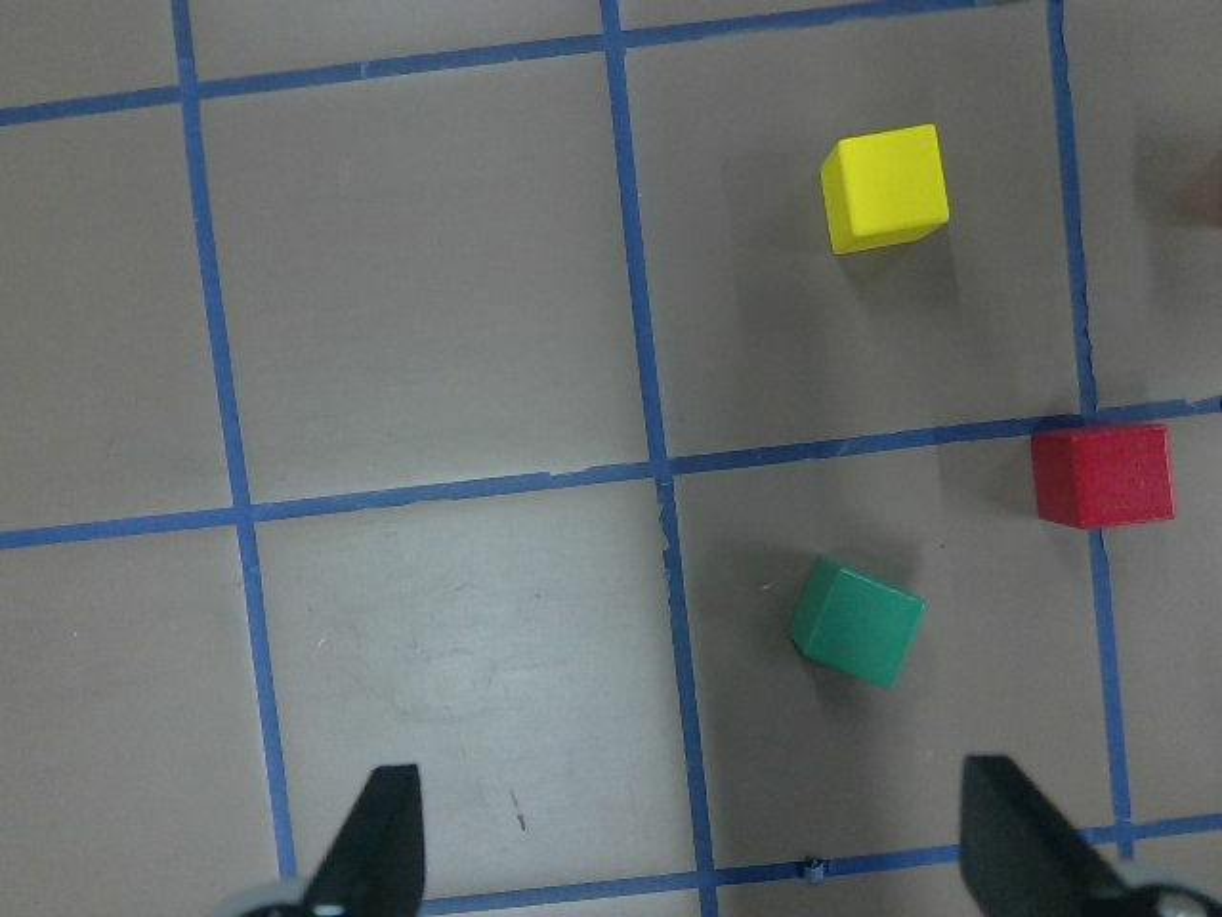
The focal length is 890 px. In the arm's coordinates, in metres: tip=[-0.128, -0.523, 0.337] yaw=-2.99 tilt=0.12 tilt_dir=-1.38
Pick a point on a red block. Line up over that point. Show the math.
Red block: pixel (1100, 476)
Where the gripper would land: (647, 566)
Offset right in the image: about 0.229 m
Offset up in the image: about 0.046 m
Image right, in the arm's axes = (cos(yaw), sin(yaw)) = (cos(-2.99), sin(-2.99)) = (-0.989, -0.151)
Image up, in the arm's axes = (-sin(yaw), cos(yaw)) = (0.151, -0.989)
Move = offset right * image right + offset up * image up = 0.229 * (-0.989, -0.151) + 0.046 * (0.151, -0.989) = (-0.220, -0.080) m
Target = tip + move = (-0.128, -0.523) + (-0.220, -0.080) = (-0.348, -0.603) m
Length of the move = sqrt((-0.220)^2 + (-0.080)^2) = 0.234 m
Lined up before the move (within 0.02 m)? 0.234 >= 0.02, so no
